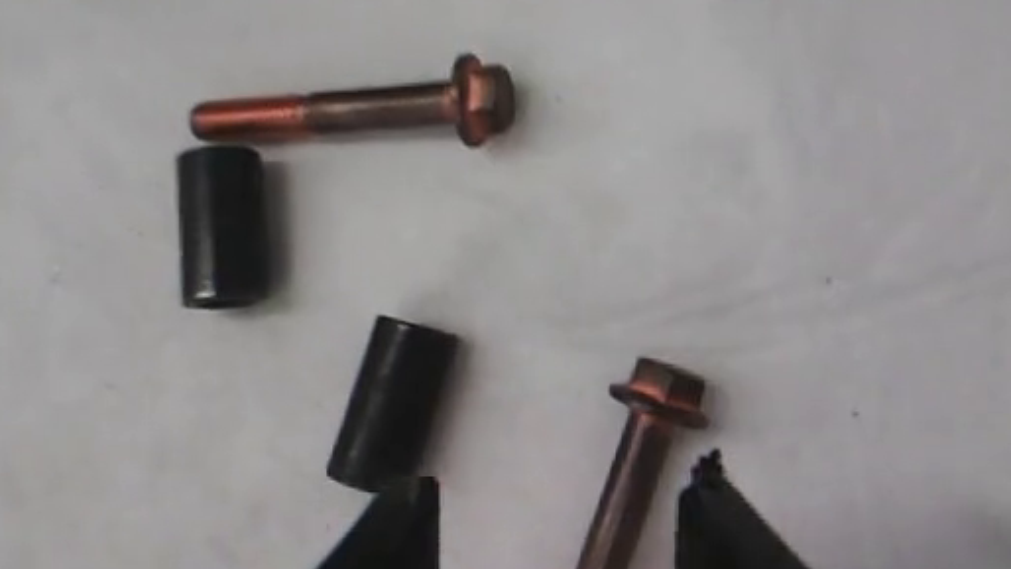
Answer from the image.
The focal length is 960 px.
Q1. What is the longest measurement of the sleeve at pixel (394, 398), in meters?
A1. 0.033 meters

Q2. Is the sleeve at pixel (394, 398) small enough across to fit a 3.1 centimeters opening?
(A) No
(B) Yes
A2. (B) Yes

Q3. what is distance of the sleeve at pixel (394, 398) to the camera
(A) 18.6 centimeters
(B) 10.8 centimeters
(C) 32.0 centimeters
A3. (A) 18.6 centimeters

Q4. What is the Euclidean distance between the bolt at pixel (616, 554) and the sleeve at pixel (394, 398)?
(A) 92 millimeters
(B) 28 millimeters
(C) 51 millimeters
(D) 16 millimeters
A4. (C) 51 millimeters

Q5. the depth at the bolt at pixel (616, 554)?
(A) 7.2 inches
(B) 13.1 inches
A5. (A) 7.2 inches

